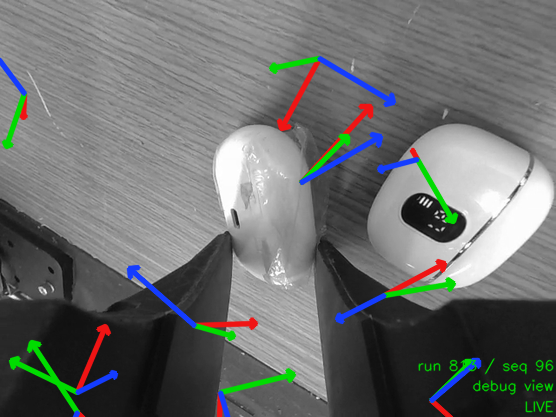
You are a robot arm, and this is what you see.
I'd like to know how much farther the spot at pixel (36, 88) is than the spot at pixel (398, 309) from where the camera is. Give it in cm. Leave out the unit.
10.8

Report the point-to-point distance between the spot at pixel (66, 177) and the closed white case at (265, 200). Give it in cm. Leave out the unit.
14.9

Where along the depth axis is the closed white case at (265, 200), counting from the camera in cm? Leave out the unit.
12.4

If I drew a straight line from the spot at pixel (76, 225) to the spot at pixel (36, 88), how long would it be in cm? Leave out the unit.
8.6

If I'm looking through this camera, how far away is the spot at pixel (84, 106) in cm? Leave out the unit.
17.3

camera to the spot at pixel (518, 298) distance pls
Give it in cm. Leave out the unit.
13.2

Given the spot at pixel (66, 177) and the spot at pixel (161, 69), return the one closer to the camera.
spot at pixel (161, 69)

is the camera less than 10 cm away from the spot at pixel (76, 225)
Nope

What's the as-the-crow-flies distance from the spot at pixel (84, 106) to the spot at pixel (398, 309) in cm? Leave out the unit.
17.7

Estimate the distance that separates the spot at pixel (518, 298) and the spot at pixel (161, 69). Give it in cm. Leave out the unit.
17.3

